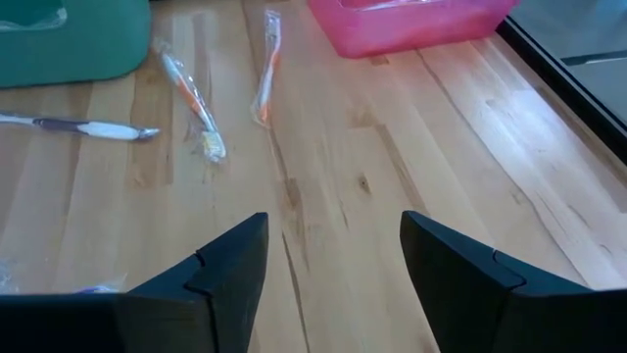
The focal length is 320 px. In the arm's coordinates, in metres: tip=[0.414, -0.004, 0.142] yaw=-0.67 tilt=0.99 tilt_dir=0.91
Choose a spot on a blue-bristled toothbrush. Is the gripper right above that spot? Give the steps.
Blue-bristled toothbrush: pixel (99, 128)
Spot straight below the gripper: (328, 321)
Error right in the image ≈ -0.222 m
Error up in the image ≈ 0.171 m
Image right, in the arm's axes = (cos(yaw), sin(yaw)) = (cos(-0.67), sin(-0.67)) = (0.784, -0.621)
Image up, in the arm's axes = (-sin(yaw), cos(yaw)) = (0.621, 0.784)
Move = error right × image right + error up × image up = -0.222 × (0.784, -0.621) + 0.171 × (0.621, 0.784) = (-0.068, 0.272) m
Goal = tip + move = (0.414, -0.004) + (-0.068, 0.272) = (0.346, 0.268) m
Distance to move = √((-0.068)² + 0.272²) = 0.280 m
Lined up (within 0.02 m)? 0.280 ≥ 0.02, so no
